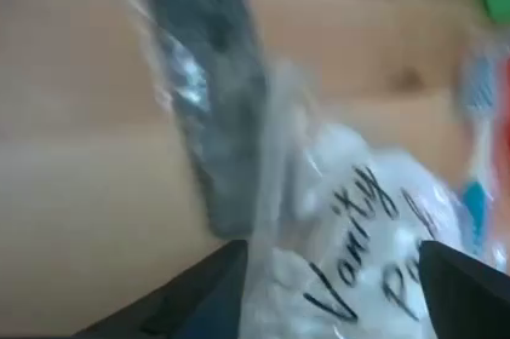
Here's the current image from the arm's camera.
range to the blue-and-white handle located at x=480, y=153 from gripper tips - 13 centimeters
